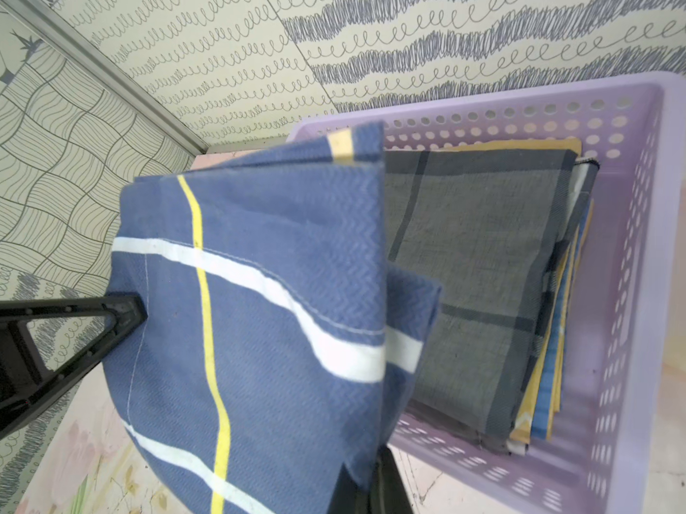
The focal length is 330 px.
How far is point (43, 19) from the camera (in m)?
0.48
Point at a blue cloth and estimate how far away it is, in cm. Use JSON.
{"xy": [260, 379], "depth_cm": 14.2}
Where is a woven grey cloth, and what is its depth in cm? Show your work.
Location: (474, 207)
Edges: (477, 432), (481, 151)
Span in pixels = √((481 - 477)² + (432 - 151)²) = 281 px
Real span ≈ 19.8 cm
Distance from the camera = focal length × real span / span in pixels = 330 × 19.8 / 281 = 23.3 cm
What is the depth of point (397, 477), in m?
0.08
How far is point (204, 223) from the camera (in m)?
0.16
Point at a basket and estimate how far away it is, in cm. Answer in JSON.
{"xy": [578, 480], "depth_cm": 21.5}
